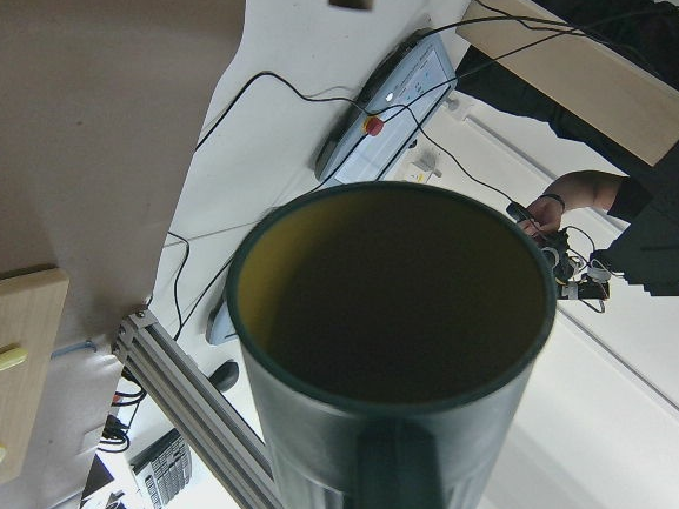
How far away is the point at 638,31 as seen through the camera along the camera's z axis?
114.2cm

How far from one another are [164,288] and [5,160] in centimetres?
47.3

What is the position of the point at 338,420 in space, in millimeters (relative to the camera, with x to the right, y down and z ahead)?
(0, 32, 106)

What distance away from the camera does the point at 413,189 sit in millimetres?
153

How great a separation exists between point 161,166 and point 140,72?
0.334 ft

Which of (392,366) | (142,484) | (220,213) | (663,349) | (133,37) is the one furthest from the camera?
(663,349)

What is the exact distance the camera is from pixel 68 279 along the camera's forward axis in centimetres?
48.2

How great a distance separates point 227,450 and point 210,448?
22 millimetres

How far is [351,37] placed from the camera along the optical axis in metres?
0.749

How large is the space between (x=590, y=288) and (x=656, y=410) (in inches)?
62.54

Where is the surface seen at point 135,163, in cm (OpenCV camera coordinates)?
(-17.2, -7.7, 46.7)

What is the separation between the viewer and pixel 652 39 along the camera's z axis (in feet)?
3.714

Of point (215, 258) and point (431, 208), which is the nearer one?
point (431, 208)

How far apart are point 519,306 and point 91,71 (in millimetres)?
350

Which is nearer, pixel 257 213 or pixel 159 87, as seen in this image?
pixel 159 87

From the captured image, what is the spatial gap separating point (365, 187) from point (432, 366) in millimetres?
66

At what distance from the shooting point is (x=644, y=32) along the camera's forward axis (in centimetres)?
113.9

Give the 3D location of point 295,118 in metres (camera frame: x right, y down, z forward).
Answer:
(-0.062, -0.195, 0.784)

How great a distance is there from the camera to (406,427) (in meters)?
0.104

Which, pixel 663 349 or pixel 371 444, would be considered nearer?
pixel 371 444

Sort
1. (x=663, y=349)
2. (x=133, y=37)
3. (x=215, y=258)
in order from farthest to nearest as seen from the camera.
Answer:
(x=663, y=349), (x=215, y=258), (x=133, y=37)

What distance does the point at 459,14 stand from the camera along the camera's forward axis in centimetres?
91.9

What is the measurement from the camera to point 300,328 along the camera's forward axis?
0.174m
